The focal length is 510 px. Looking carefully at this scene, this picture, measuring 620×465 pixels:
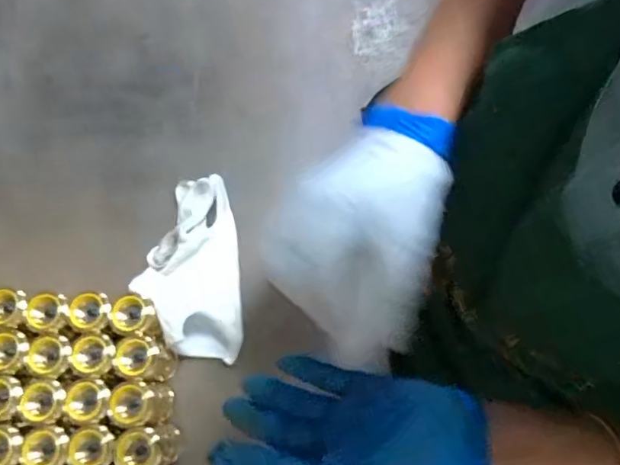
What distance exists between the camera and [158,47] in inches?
19.87

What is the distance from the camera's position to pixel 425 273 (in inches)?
10.95

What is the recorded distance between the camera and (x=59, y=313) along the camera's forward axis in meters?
0.376

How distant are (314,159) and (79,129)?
22.6 centimetres

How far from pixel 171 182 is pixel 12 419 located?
225mm

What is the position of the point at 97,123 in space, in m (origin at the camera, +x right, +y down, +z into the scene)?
(-0.204, -0.104, 0.485)

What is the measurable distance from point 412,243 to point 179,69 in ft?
1.068

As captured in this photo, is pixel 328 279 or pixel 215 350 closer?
pixel 328 279

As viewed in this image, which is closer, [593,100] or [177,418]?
[593,100]

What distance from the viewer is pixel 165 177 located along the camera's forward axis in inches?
18.27

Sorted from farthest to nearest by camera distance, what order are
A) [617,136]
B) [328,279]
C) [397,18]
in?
[397,18], [328,279], [617,136]

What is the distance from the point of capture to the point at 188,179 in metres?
0.456

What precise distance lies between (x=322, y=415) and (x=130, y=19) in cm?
42.9

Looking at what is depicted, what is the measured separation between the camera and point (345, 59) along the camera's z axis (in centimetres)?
50.1

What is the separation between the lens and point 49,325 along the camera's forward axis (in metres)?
0.369

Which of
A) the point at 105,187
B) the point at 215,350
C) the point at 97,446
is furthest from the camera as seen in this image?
the point at 105,187

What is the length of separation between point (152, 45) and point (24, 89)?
13.3 cm

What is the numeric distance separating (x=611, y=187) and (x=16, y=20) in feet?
1.830

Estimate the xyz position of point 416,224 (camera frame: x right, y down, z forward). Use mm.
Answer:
(59, -4, 283)

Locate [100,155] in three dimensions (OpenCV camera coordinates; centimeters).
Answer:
(-19.7, -7.2, 47.4)

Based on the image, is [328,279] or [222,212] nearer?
[328,279]

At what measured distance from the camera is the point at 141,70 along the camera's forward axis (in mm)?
500

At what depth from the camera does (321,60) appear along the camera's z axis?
0.498 meters
